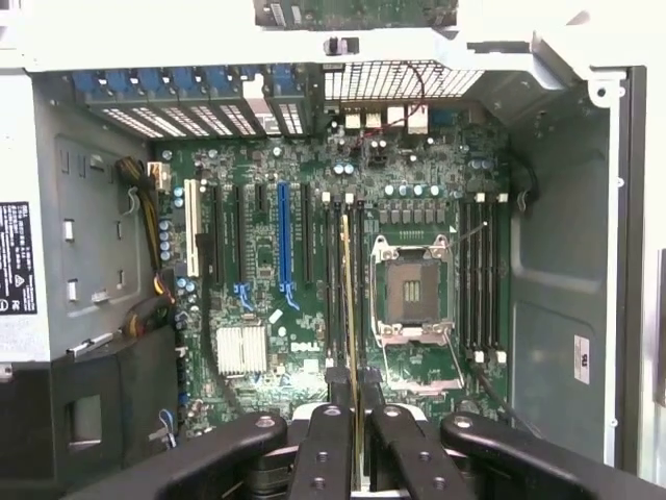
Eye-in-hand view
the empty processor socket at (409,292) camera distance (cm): 37.9
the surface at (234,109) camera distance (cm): 29.0
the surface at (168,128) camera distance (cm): 33.3
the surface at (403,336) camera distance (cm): 37.6
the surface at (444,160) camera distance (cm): 37.5
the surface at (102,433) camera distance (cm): 25.8
